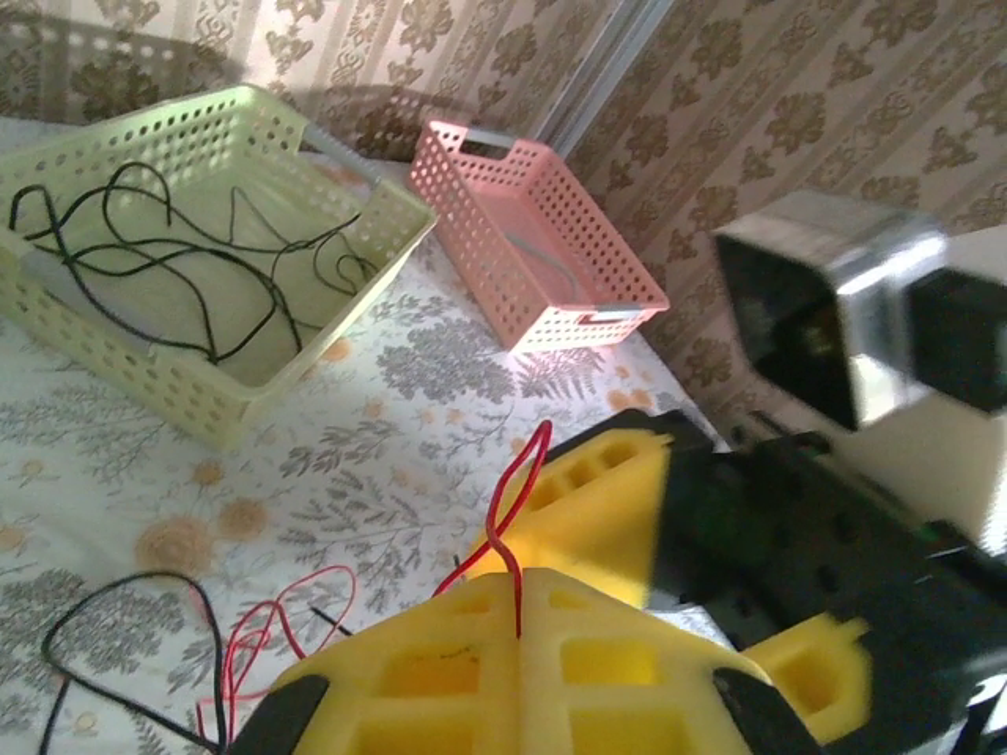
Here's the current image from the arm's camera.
Do you think the pale green basket near [222, 140] or the pink basket near [554, 276] is closer to the camera?
A: the pink basket B: the pale green basket
=> B: the pale green basket
what's the real distance the pink basket near [554, 276] to the pale green basket near [222, 140]
A: 39 cm B: 19 cm
=> A: 39 cm
Is the width of the pink basket near [554, 276] above 69 cm?
A: Yes B: No
=> B: No
